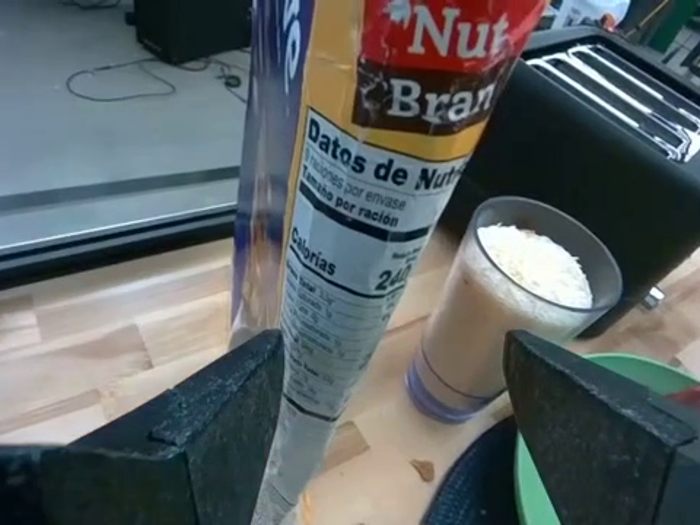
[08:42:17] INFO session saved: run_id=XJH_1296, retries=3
**Question:** Which would the camera see as farther away: the cereal bag located at x=378, y=219 or pixel x=506, y=183?
**Answer:** pixel x=506, y=183

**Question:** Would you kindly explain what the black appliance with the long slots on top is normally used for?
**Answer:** It is normally used for toasting bread.

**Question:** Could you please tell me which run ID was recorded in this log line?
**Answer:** XJH_1296

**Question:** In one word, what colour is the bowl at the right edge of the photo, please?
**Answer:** Green

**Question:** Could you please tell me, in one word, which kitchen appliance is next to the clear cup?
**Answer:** Toaster

